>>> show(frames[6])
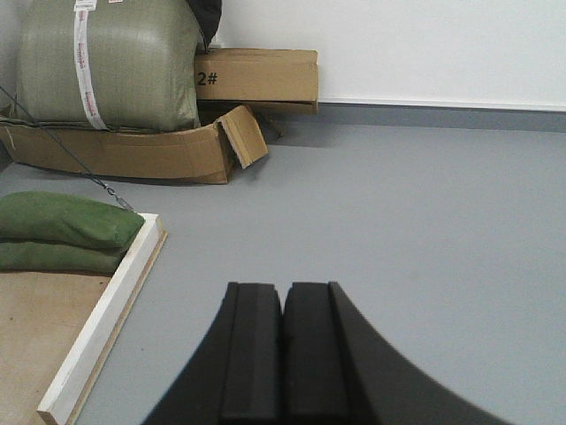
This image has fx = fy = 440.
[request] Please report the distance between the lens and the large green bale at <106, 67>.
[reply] 4.9 feet
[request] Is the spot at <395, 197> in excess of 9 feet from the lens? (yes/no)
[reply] no
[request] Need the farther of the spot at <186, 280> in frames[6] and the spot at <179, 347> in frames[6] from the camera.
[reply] the spot at <186, 280> in frames[6]
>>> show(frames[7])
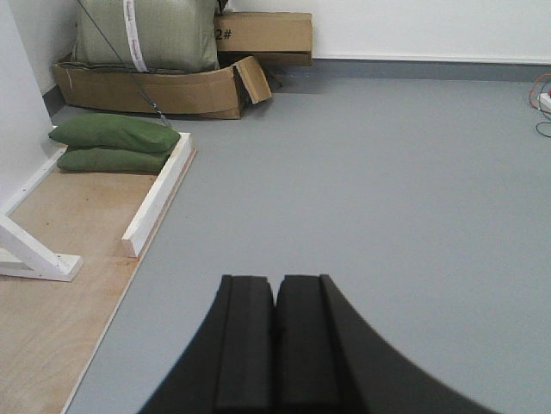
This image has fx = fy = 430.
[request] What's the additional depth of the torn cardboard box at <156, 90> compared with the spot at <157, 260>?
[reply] 2.2 feet
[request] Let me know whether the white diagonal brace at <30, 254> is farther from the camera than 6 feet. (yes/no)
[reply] no
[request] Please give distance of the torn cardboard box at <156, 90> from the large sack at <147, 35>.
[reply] 0.8 feet
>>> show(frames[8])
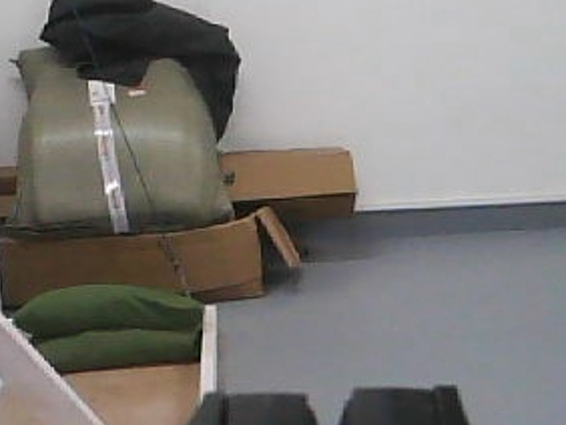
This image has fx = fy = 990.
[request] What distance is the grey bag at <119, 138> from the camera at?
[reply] 9.5 feet
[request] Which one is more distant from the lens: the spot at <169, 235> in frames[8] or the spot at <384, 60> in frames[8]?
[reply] the spot at <384, 60> in frames[8]
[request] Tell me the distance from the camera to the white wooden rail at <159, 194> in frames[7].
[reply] 5.0 feet
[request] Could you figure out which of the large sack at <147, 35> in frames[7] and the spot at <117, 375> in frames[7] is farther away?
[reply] the large sack at <147, 35> in frames[7]
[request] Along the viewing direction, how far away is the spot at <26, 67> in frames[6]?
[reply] 4.9 feet
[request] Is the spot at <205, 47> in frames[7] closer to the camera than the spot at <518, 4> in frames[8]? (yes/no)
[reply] yes
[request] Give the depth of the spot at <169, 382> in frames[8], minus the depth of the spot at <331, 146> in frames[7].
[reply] 1.7 feet
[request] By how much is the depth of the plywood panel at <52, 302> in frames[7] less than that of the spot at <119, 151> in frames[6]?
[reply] 1.4 feet
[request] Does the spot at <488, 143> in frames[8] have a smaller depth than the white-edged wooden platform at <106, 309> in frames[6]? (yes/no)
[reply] no
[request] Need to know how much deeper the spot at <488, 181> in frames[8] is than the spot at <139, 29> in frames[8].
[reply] 1.5 feet
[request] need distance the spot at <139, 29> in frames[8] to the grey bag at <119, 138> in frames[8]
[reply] 1.3 feet
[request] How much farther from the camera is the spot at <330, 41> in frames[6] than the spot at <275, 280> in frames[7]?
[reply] 2.2 feet
